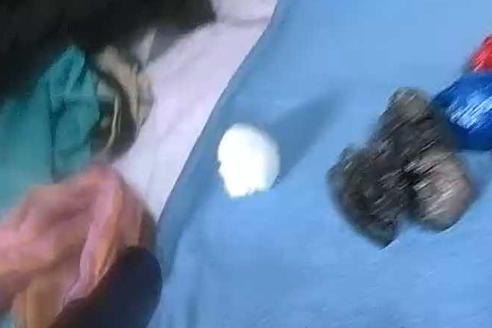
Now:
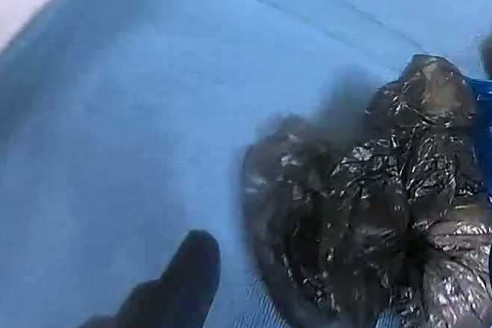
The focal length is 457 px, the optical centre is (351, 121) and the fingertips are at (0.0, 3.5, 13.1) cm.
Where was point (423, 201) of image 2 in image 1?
[413, 158]
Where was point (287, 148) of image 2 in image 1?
[348, 160]
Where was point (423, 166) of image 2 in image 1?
[403, 142]
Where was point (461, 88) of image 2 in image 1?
[421, 99]
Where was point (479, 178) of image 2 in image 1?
[448, 139]
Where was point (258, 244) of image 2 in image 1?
[347, 208]
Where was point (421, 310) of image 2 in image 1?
[423, 205]
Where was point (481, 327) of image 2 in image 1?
[461, 208]
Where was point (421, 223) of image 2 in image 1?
[414, 168]
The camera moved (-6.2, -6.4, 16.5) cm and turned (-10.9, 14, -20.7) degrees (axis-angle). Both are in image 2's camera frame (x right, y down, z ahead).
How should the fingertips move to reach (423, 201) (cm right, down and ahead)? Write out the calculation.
Same point in image 1: (413, 158)
Lens distortion: small
Without the rotation = (413, 158) rotated by (10.9, -14, 20.7) degrees = (301, 72)
Shift in y = 72 - 201 = -129 px
Pixels from centre = 72 - 121 = -49 px
Depth = (focal length * move down - pixels from centre * move ahead) / shift = (457 * (-6.4) - (-49) * 16.5) / (-129) = (-2924.8 - (-808.5)) / (-129) = -2116.3 / (-129) = 16.4 cm
Right of the camera ≈ 2.7 cm
Down from the camera ≈ 3.0 cm
Offset = (right, down, depth) - fingertips = (2.7, 3.0, 16.4) - (0.0, 3.5, 13.1) = (2.7, -0.5, 3.3) cm
If I closed now, would that point be between the fingertips? no
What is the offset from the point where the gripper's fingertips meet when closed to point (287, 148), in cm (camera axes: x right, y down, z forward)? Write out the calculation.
Same point in image 1: (348, 160)
Lens distortion: small
Without the rotation = (348, 160) rotated by (10.9, -14, 20.7) degrees = (238, 50)
Shift in y = 50 - 148 = -98 px
Pixels from centre = 50 - 121 = -71 px
Depth = (focal length * move down - pixels from centre * move ahead) / shift = (457 * (-6.4) - (-71) * 16.5) / (-98) = (-2924.8 - (-1171.5)) / (-98) = -1753.3 / (-98) = 17.9 cm
Right of the camera = (x - centre x) * depth / focal length = (287 - 351) * 17.9 / 457 = -2.5 cm
Down from the camera = (y - centre y) * depth / focal length = (148 - 121) * 17.9 / 457 = 1.1 cm
Offset = (right, down, depth) - fingertips = (-2.5, 1.1, 17.9) - (0.0, 3.5, 13.1) = (-2.5, -2.4, 4.8) cm
If I closed now, would that point be between the fingertips? no
